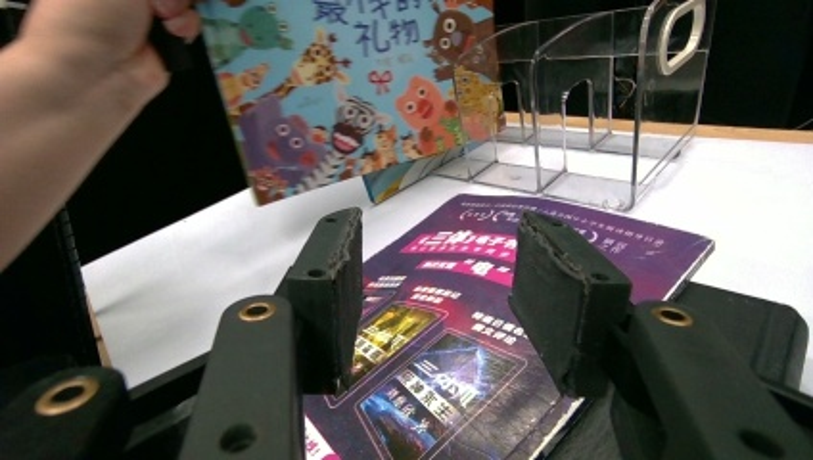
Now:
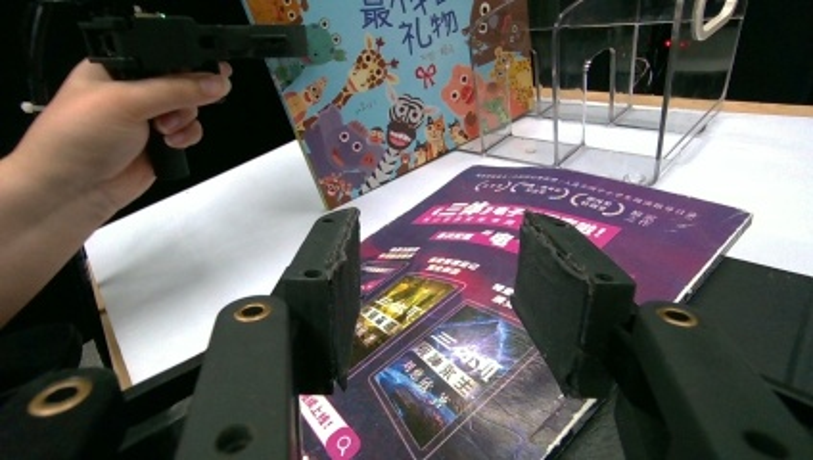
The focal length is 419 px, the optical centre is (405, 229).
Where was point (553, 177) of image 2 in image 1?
[532, 206]
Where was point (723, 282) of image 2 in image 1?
[688, 307]
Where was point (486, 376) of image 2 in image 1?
[464, 402]
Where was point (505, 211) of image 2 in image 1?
[486, 240]
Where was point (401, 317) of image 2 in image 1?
[386, 345]
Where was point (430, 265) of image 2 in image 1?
[415, 294]
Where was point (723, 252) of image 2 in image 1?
[688, 277]
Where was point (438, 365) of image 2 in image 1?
[419, 392]
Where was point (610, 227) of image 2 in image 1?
hidden
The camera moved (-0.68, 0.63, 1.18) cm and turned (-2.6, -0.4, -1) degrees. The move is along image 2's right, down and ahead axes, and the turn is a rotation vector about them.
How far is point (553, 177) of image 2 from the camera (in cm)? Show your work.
Match in image 1: (532, 206)
Lens distortion: small
Without the rotation = (532, 206) rotated by (2.6, 0.4, 1) degrees = (536, 189)
Parallax in x = 536 - 553 = -17 px
Pixels from centre = 536 - 405 = 131 px
Depth = (focal length * move right - pixels from centre * move ahead) / parallax = (419 * (-0.68) - 131 * 1.18) / (-17) = (-284.92 - 154.58) / (-17) = -439.5 / (-17) = 25.9 cm
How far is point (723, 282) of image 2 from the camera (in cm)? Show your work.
Match in image 1: (688, 307)
Lens distortion: small
Without the rotation = (688, 307) rotated by (2.6, 0.4, 1) degrees = (689, 293)
Parallax in x = 689 - 723 = -34 px
Pixels from centre = 689 - 405 = 284 px
Depth = (focal length * move right - pixels from centre * move ahead) / parallax = (419 * (-0.68) - 284 * 1.18) / (-34) = (-284.92 - 335.12) / (-34) = -620.04 / (-34) = 18.2 cm
